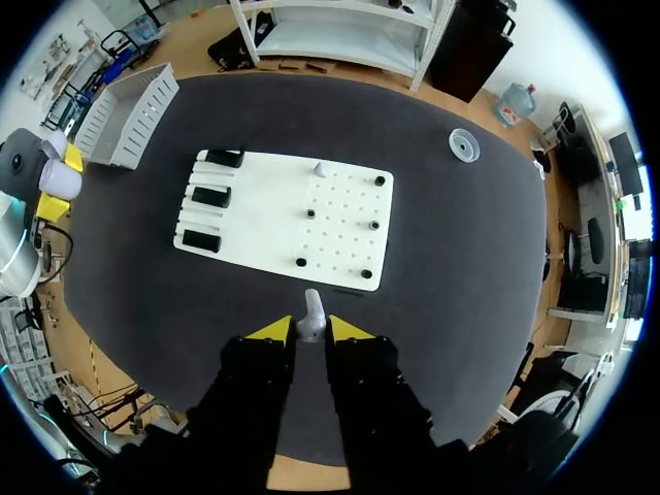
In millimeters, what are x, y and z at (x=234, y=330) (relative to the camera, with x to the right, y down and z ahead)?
(-114, 124, 267)

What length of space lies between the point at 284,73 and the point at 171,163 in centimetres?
26.0

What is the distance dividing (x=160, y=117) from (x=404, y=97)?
0.49 meters

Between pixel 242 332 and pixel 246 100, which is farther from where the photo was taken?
pixel 246 100

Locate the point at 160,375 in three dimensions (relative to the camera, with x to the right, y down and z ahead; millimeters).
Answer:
(-284, 245, 259)

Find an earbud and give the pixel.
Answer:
(311, 307)

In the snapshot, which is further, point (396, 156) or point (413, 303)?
point (396, 156)

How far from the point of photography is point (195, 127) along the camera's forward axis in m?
0.31

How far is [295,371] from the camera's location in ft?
0.85

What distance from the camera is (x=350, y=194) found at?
276mm

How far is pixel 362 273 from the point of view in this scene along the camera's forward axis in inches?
10.36

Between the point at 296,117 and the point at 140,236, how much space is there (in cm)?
33.2

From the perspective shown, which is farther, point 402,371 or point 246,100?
point 246,100

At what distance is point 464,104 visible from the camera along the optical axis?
109.4cm

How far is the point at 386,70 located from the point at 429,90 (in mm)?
336

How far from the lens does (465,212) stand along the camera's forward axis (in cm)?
27.4

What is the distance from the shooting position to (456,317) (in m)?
0.26

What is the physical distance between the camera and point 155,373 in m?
0.26
